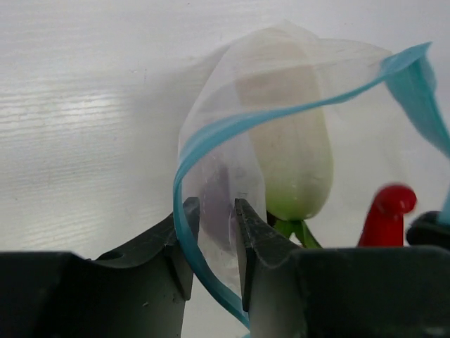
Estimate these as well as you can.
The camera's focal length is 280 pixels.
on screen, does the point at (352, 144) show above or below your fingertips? above
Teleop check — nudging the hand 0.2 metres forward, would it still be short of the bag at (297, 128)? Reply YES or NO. NO
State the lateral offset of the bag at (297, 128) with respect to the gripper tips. right 7.3 centimetres
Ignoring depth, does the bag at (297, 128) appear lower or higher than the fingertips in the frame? higher
